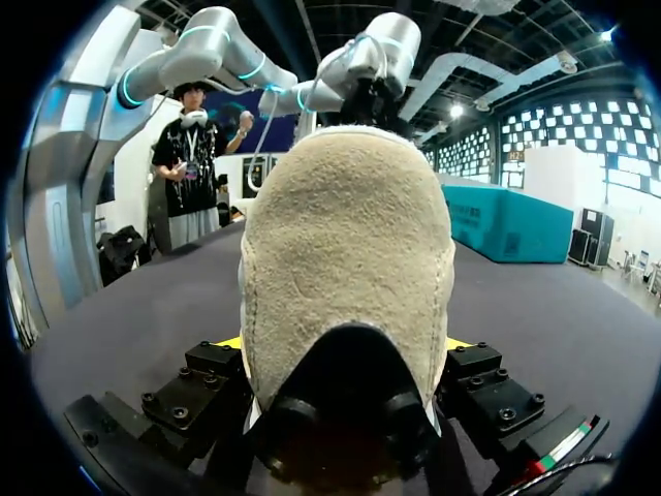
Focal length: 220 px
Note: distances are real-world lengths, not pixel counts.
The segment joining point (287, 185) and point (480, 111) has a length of 628 cm.
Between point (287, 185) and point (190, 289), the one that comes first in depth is point (287, 185).
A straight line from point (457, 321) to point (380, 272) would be 16 cm long.
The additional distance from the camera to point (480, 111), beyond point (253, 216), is 376 cm.
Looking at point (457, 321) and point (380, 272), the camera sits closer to point (380, 272).
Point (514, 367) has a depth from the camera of 11 cm.
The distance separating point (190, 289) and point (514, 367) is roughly 33 cm.
